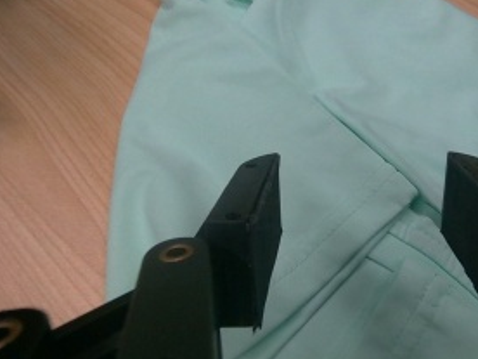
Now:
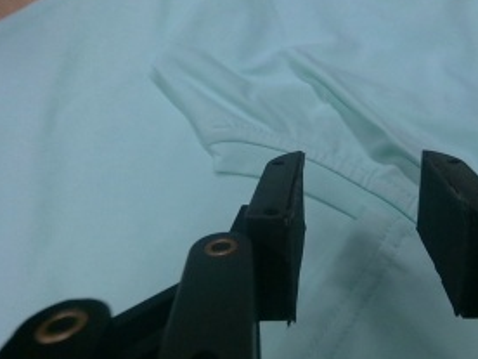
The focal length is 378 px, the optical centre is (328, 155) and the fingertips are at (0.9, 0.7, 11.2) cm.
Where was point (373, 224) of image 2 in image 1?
[412, 282]
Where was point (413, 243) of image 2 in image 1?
[451, 302]
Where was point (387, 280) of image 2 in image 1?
[425, 341]
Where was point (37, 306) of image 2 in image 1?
out of view
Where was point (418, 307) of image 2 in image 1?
out of view
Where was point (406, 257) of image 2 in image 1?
[444, 317]
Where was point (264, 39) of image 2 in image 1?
[291, 82]
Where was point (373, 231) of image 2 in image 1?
[411, 289]
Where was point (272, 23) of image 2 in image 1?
[300, 65]
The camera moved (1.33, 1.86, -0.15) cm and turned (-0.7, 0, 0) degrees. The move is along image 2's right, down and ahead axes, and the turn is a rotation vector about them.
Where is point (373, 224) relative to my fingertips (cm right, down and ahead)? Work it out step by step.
In image 1: (412, 282)
Lens distortion: small
Without the rotation = (412, 282) rotated by (0.7, 0, 0) degrees = (412, 277)
Disparity in y = 277 − 224 = 53 px
Pixels from centre = 277 − 155 = 122 px
Depth = (focal length × move down − pixels from centre × move ahead) ÷ disparity = (378 × 1.86 − 122 × (-0.15)) ÷ 53 = (703.08 − (-18.3)) ÷ 53 = 721.38 ÷ 53 = 13.6 cm
Right of the camera = (x − centre x) × depth ÷ focal length = (373 − 328) × 13.6 ÷ 378 = 1.6 cm
Down from the camera = (y − centre y) × depth ÷ focal length = (224 − 155) × 13.6 ÷ 378 = 2.5 cm
Offset = (right, down, depth) − fingertips = (1.6, 2.5, 13.6) − (0.9, 0.7, 11.2) = (0.7, 1.8, 2.4) cm
If I closed now, would that point be between the fingertips? no
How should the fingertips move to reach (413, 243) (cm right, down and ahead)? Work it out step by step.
In image 1: (451, 302)
Lens distortion: small
Without the rotation = (451, 302) rotated by (0.7, 0, 0) degrees = (450, 297)
Disparity in y = 297 − 243 = 54 px
Pixels from centre = 297 − 155 = 142 px
Depth = (focal length × move down − pixels from centre × move ahead) ÷ disparity = (378 × 1.86 − 142 × (-0.15)) ÷ 54 = (703.08 − (-21.3)) ÷ 54 = 724.38 ÷ 54 = 13.4 cm
Right of the camera = (x − centre x) × depth ÷ focal length = (413 − 328) × 13.4 ÷ 378 = 3.0 cm
Down from the camera = (y − centre y) × depth ÷ focal length = (243 − 155) × 13.4 ÷ 378 = 3.1 cm
Offset = (right, down, depth) − fingertips = (3.0, 3.1, 13.4) − (0.9, 0.7, 11.2) = (2.1, 2.4, 2.2) cm
If I closed now, would that point be between the fingertips? no
